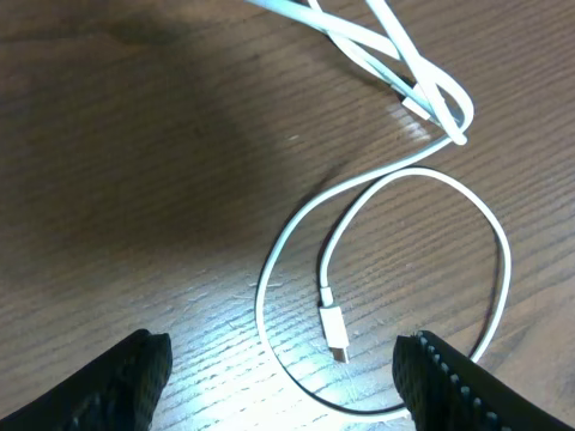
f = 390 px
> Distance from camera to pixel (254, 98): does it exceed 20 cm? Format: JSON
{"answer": false}
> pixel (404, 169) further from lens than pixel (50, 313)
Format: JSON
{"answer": true}
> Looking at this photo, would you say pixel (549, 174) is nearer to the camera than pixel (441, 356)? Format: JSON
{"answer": false}
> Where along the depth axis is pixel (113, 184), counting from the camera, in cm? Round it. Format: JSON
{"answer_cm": 15}
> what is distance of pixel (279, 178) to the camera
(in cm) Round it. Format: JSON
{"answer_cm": 16}
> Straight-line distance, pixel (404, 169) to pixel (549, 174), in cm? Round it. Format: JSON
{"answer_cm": 8}
